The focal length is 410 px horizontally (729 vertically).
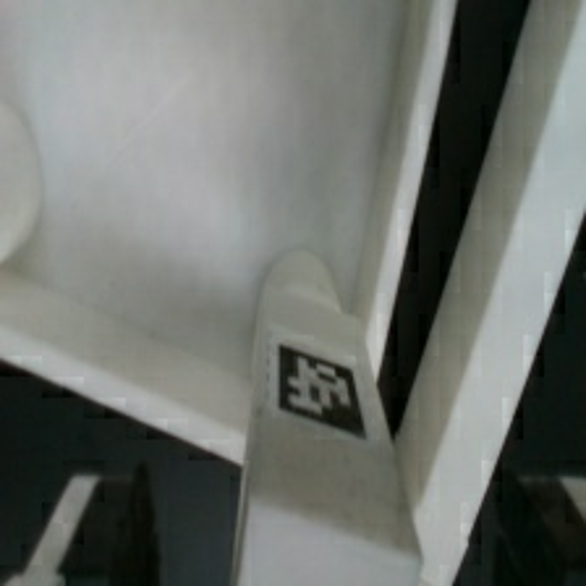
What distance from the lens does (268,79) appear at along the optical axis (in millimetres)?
148

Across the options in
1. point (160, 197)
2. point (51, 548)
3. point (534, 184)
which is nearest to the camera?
point (51, 548)

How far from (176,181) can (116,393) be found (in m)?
0.05

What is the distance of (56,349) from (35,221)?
0.109 feet

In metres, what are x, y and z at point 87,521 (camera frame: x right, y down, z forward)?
(-0.036, 0.023, 0.072)

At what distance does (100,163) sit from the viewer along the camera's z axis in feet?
0.49

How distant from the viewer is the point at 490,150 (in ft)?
0.51

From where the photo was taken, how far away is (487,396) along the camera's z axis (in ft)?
0.47

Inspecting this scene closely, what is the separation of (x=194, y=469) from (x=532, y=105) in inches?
5.84

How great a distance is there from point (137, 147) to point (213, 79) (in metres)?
0.03

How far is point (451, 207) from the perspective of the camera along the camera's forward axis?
0.523 feet

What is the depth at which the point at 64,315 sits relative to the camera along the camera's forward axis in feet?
0.49

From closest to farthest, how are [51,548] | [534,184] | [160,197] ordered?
[51,548]
[534,184]
[160,197]

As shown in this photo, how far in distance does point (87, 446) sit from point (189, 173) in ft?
0.26

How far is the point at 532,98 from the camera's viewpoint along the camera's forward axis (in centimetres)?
13.7

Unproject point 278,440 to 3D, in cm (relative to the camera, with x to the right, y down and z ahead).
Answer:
(-0.4, 1.7, 8.0)

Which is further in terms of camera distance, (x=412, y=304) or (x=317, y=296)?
(x=412, y=304)

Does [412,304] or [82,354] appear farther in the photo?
[412,304]

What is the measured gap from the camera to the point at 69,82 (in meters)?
0.15

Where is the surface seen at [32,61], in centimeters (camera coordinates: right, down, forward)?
(-9.2, -4.5, 14.5)

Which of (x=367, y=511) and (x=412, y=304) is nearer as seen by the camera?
(x=367, y=511)

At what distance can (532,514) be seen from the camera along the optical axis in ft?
0.25

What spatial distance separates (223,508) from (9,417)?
8.9 centimetres
